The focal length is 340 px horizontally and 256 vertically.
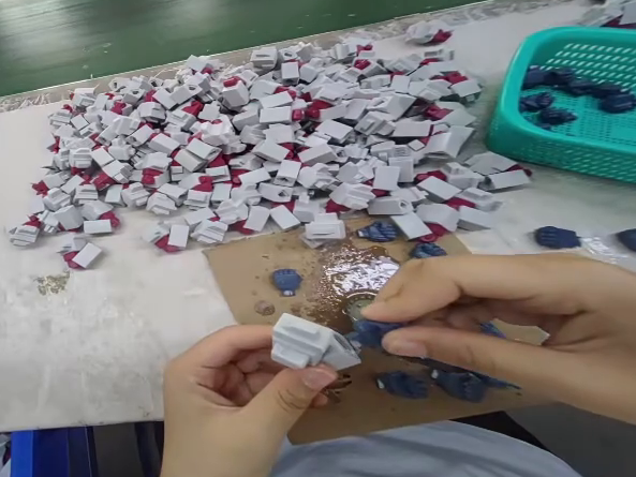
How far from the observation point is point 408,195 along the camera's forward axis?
0.32 m

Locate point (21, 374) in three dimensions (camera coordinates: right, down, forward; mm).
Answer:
(-200, 142, 206)

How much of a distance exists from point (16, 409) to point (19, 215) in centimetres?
20.2

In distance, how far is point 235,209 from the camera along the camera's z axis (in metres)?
0.27

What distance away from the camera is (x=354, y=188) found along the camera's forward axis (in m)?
0.29

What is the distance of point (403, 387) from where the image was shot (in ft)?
0.89

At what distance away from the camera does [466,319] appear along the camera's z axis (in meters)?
0.21

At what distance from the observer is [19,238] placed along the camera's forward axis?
0.714ft

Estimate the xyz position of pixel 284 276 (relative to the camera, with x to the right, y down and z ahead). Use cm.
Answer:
(-2.3, 3.7, 27.5)

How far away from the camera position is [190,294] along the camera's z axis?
0.26 meters

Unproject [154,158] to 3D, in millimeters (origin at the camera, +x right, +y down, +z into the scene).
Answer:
(-124, -88, 265)

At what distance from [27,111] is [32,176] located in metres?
0.13

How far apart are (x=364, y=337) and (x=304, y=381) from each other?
0.120 feet

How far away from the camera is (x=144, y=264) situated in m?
0.26

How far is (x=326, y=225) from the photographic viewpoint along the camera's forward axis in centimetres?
27.2
